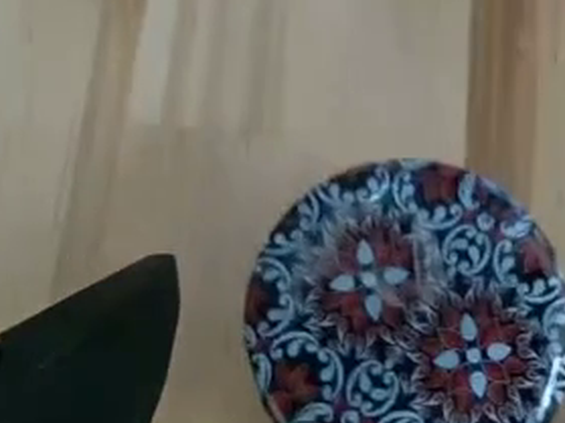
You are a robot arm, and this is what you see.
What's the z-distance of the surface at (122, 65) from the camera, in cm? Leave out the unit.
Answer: 17.5
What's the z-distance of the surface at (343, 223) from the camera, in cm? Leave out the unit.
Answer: 12.2
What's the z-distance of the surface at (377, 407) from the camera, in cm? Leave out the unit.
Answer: 11.6
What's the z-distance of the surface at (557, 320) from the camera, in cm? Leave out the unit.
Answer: 11.7
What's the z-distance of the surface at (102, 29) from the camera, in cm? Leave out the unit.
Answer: 17.7
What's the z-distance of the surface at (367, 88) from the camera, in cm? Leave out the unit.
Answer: 17.1
